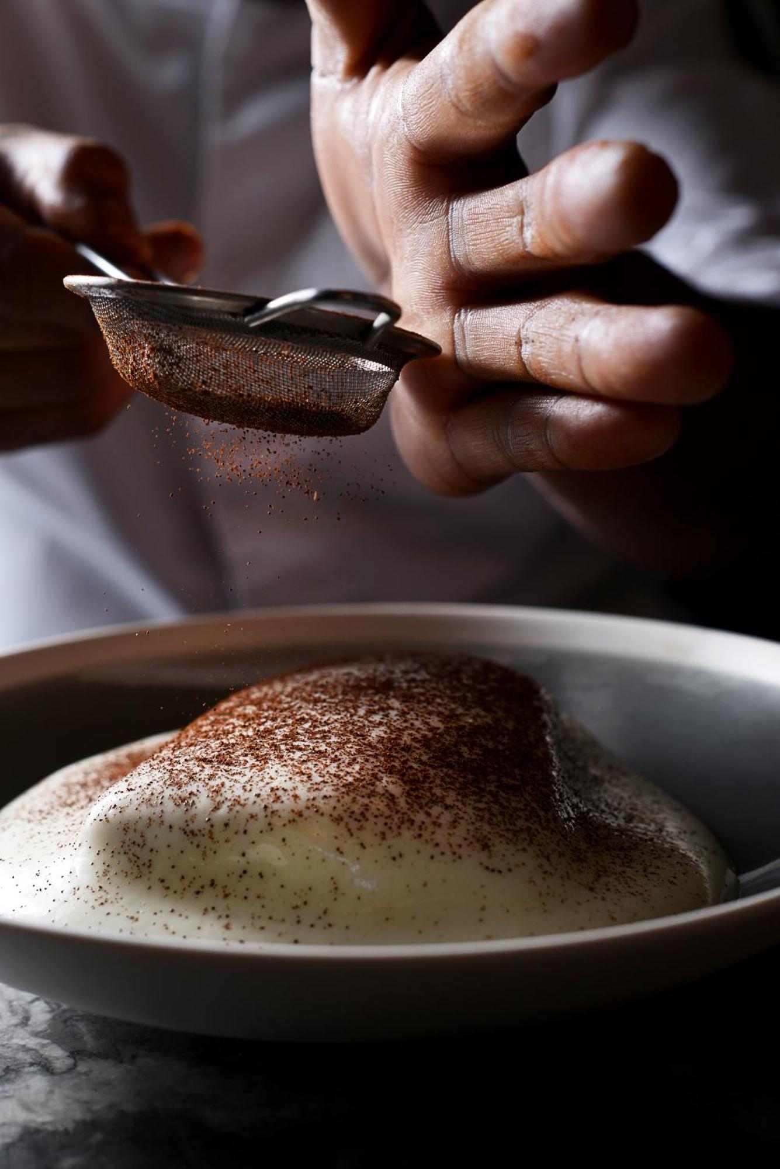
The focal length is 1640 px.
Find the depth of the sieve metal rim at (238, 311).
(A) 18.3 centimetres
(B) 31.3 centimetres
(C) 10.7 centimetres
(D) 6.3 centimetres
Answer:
(B) 31.3 centimetres
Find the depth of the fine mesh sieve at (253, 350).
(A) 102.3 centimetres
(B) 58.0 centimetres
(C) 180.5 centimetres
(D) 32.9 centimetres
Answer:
(D) 32.9 centimetres
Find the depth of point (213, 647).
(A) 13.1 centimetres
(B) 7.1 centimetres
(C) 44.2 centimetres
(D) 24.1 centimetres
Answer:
(C) 44.2 centimetres
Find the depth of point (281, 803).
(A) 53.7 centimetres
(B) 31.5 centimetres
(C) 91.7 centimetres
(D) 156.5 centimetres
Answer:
(B) 31.5 centimetres
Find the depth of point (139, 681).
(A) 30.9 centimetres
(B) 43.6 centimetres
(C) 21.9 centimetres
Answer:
(B) 43.6 centimetres
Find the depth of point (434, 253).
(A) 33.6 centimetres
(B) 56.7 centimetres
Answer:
(A) 33.6 centimetres
